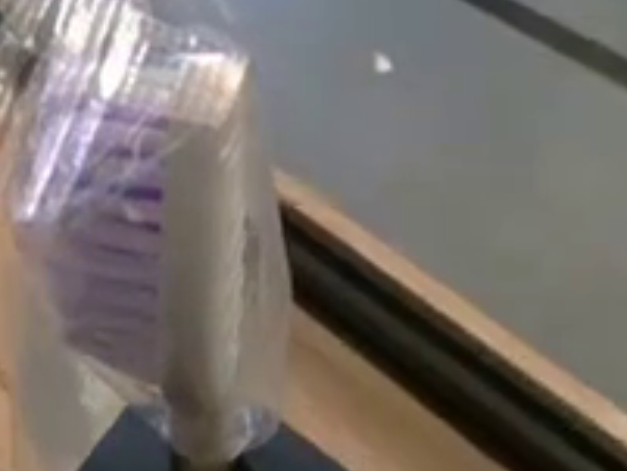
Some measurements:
**Estimate depth: the wrapped purple toothbrush at [154, 238]. In meters, please. A rough figure will do. Answer in JSON.**
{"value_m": 0.08}

**camera to the spot at pixel [148, 438] distance pls
In meters, please. A rough figure will do. Answer in JSON.**
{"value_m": 0.09}

**farther from camera: the spot at pixel [600, 350] or the spot at pixel [432, 425]? Answer in JSON.**
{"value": "spot at pixel [600, 350]"}

**Check whether the spot at pixel [485, 350] lies at a greater depth than the spot at pixel [329, 176]. Answer in JSON.**
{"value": false}

**Along the viewing direction, how far away is the spot at pixel [310, 154] (meters)? A rough figure will do. Answer in JSON.**
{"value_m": 1.67}

**0.9 meters: is the spot at pixel [485, 266] farther than that from the camera? Answer in JSON.**
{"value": true}

**The spot at pixel [485, 266] from the wrapped purple toothbrush at [154, 238], distance (meters)? A rough figure will do. Answer in JSON.**
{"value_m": 1.50}

**Straight-line distance, the spot at pixel [485, 350] to the spot at pixel [310, 154] (meters)? A rough figure will do. Answer in JSON.**
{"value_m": 1.35}

